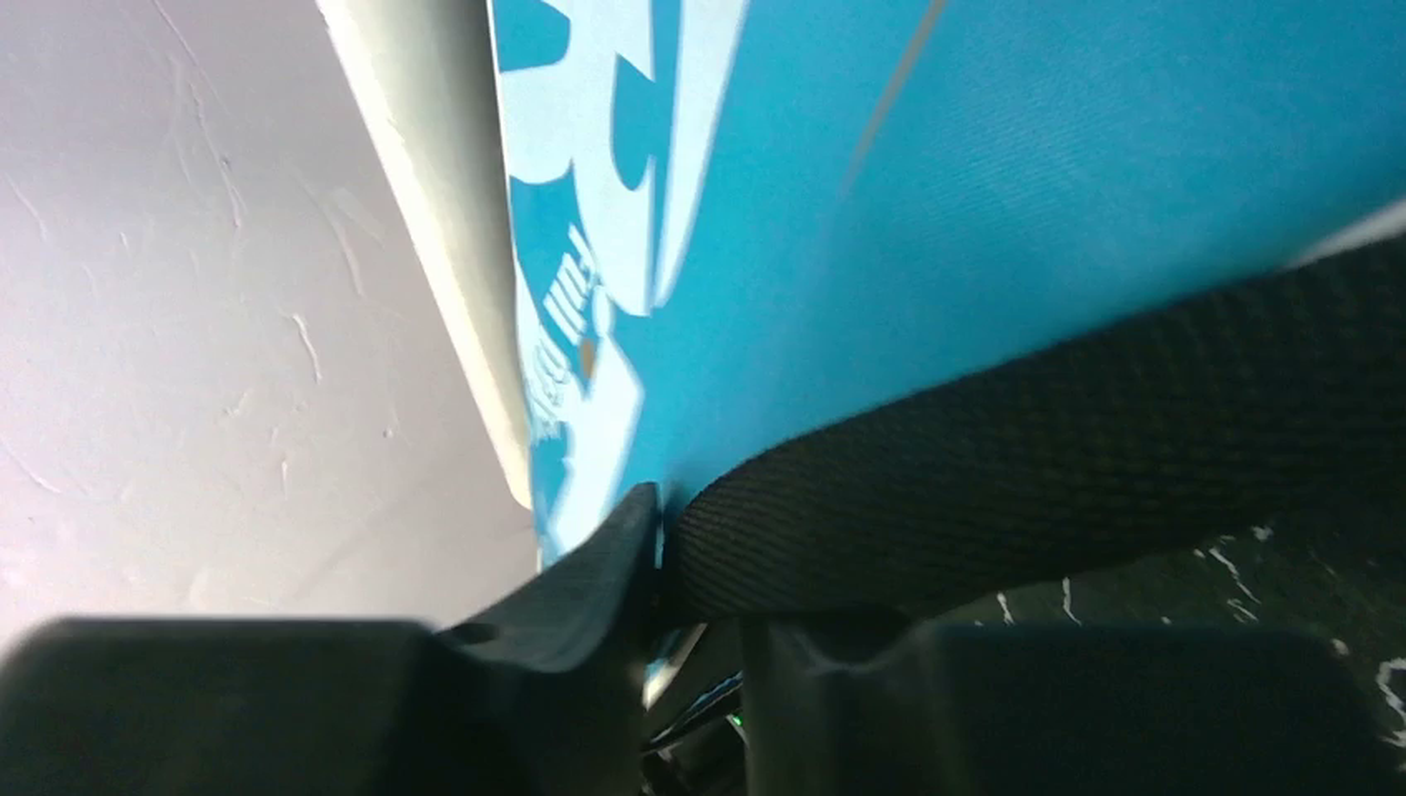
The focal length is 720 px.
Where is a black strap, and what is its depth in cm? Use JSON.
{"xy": [1134, 440], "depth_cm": 7.3}
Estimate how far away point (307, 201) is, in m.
0.55
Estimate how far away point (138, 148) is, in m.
0.49
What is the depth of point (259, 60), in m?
0.51
